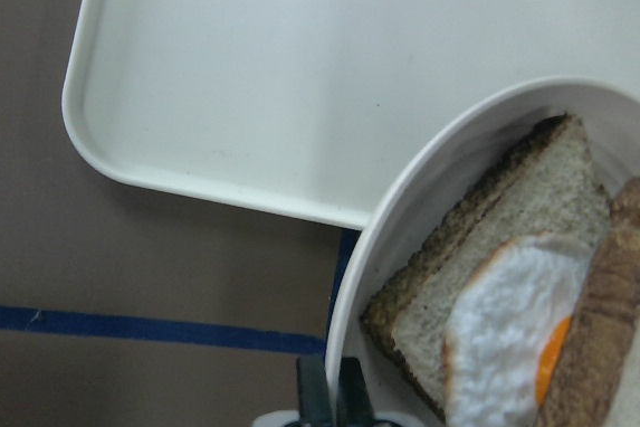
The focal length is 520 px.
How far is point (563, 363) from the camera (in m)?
0.145
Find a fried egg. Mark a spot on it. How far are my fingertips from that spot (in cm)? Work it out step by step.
Where the fingertips would meet: at (325, 392), depth ≈ 16.0 cm
Fried egg: at (516, 349), depth ≈ 15.1 cm
Ahead = object depth − fingertip depth = 15.1 − 16.0 = -0.9 cm
Right of the fingertips ≈ 5.5 cm
Down from the fingertips ≈ -1.6 cm
Straight-line distance = √(ahead² + right² + down²) = √((-0.9)² + 5.5² + (-1.6)²) = 5.8 cm
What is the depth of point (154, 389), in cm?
23.9
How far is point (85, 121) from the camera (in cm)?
22.2
